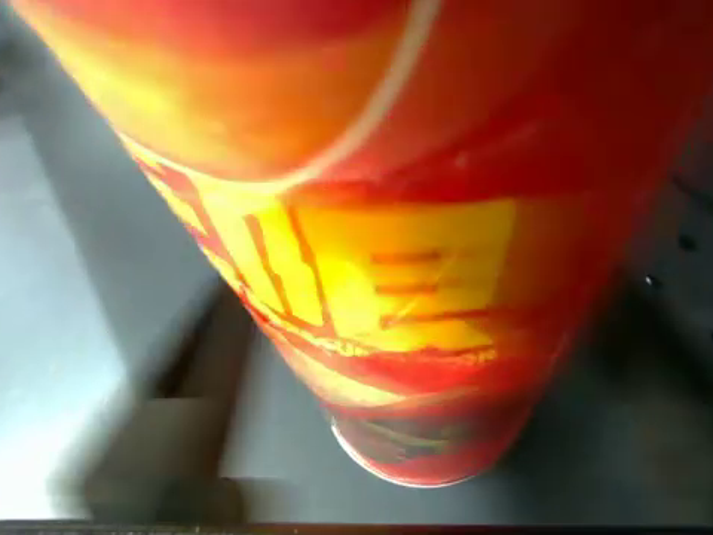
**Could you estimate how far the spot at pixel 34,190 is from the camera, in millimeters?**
256mm

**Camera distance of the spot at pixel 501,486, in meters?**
0.153m

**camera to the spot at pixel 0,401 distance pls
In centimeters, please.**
20.0cm

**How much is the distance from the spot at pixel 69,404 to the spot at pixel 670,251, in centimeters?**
21.9cm

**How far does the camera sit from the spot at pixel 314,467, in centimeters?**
17.0cm

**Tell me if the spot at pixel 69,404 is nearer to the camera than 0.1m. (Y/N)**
N

